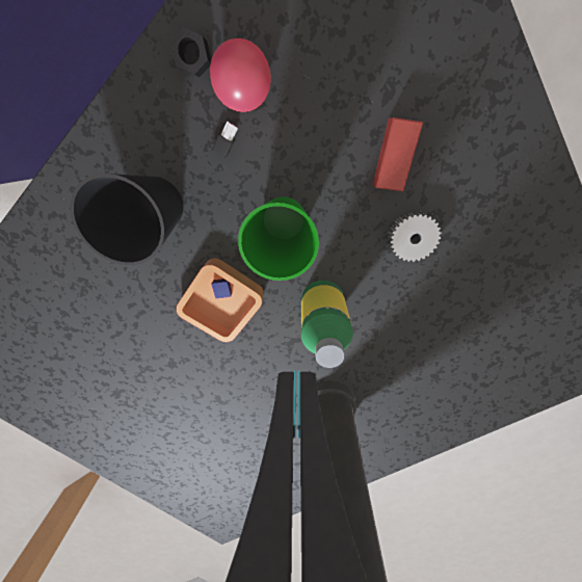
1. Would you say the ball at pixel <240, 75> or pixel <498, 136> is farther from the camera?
pixel <498, 136>
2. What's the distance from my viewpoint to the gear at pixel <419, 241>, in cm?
approximately 36.7 cm
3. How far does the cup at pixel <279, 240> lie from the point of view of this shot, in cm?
approximately 38.1 cm
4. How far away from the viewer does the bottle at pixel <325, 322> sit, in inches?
approximately 13.1 in
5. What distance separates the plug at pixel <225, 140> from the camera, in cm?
approximately 32.8 cm
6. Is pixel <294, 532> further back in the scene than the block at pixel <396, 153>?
yep
